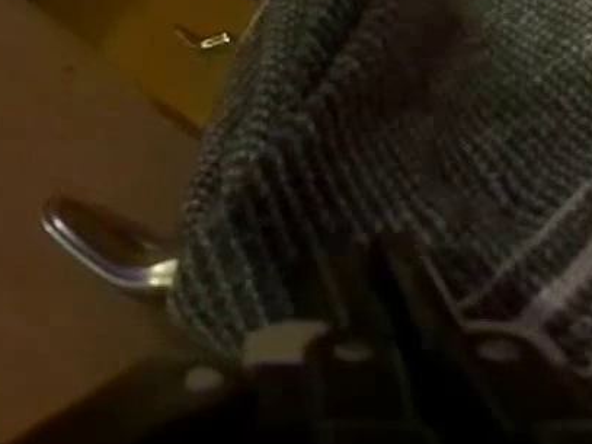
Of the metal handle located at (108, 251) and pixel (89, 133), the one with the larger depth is pixel (89, 133).
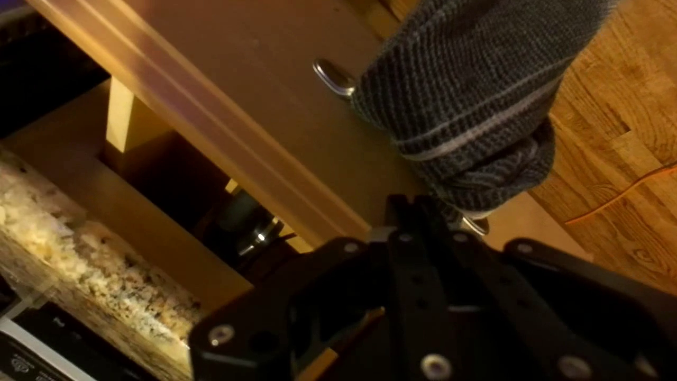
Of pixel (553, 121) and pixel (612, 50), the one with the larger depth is pixel (553, 121).
